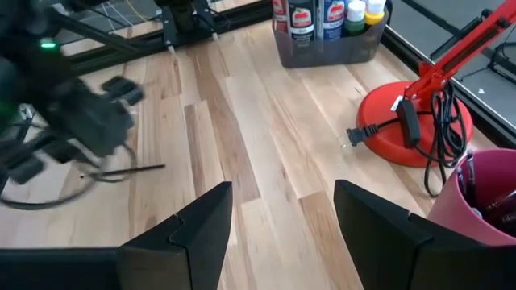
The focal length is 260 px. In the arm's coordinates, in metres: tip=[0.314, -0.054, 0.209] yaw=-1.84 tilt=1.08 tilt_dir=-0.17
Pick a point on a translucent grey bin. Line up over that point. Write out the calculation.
Translucent grey bin: pixel (322, 51)
Where the gripper would land: below the image
Offset right in the image ≈ 0.066 m
Offset up in the image ≈ 0.379 m
Image right, in the arm's axes = (cos(yaw), sin(yaw)) = (cos(-1.84), sin(-1.84)) = (-0.266, -0.964)
Image up, in the arm's axes = (-sin(yaw), cos(yaw)) = (0.964, -0.266)
Move = offset right × image right + offset up × image up = 0.066 × (-0.266, -0.964) + 0.379 × (0.964, -0.266) = (0.348, -0.164) m
Target = tip + move = (0.314, -0.054) + (0.348, -0.164) = (0.662, -0.218) m
Distance to move = √(0.348² + (-0.164)²) = 0.385 m
Lined up to begin with (within 0.02 m)? 0.385 ≥ 0.02, so no
